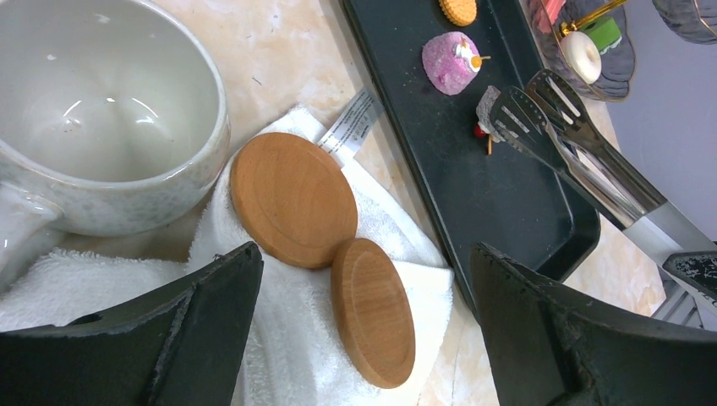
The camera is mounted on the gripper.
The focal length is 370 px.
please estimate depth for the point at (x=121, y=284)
14.1 cm
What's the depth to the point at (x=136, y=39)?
15.5 cm
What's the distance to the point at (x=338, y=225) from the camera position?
23.6 cm
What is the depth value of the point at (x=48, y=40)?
14.3 cm
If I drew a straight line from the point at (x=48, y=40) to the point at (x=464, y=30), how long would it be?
35.5 cm
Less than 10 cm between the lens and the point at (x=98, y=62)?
No
